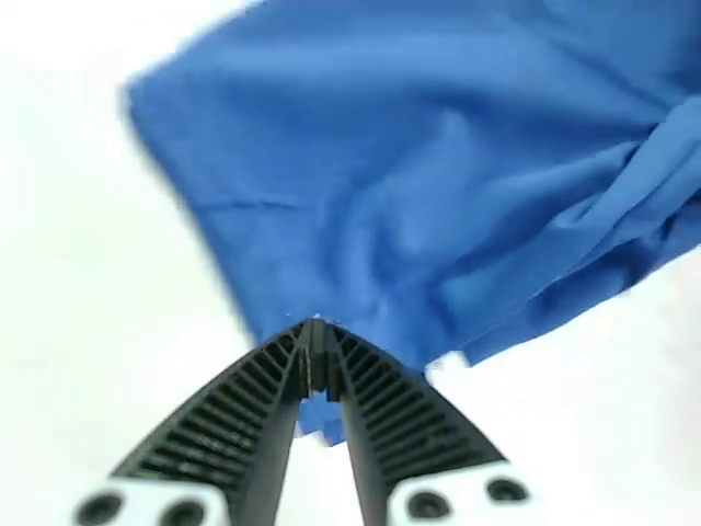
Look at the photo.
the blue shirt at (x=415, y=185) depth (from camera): 18.8 cm.
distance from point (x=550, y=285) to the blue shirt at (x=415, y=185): 6.2 cm.
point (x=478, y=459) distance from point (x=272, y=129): 14.8 cm.
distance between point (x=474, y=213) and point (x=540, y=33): 6.7 cm.
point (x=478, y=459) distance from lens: 8.2 cm.
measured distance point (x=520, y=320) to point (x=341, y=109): 10.4 cm.
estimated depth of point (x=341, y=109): 18.6 cm.
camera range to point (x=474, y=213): 18.5 cm.
